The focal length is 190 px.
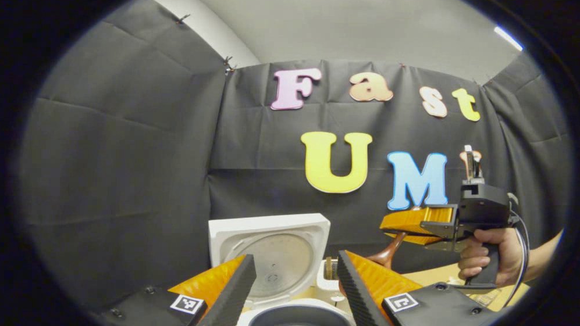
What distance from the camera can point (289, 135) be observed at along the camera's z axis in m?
0.99

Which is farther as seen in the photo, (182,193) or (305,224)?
(182,193)

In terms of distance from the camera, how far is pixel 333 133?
0.95 metres

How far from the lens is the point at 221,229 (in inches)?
9.83

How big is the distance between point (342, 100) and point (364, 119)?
0.599 feet

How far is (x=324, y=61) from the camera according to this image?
3.557 feet

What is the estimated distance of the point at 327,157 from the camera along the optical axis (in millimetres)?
916

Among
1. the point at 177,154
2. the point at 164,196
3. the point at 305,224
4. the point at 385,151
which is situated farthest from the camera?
the point at 385,151

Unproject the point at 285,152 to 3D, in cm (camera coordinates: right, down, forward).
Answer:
(-2.4, -6.2, 96.4)

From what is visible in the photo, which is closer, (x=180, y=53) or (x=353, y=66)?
(x=180, y=53)

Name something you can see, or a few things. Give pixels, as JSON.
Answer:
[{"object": "wooden spoon", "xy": [390, 249]}, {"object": "dark inner pot", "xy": [298, 323]}]

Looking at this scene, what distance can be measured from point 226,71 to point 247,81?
22.2cm

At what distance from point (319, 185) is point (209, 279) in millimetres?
828

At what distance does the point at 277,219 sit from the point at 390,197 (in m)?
0.71

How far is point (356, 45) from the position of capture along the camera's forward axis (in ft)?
6.24

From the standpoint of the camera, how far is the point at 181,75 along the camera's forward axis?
0.75 m

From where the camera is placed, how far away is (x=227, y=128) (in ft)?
3.45

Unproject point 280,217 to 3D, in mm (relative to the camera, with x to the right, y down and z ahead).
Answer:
(-19, 120, 344)
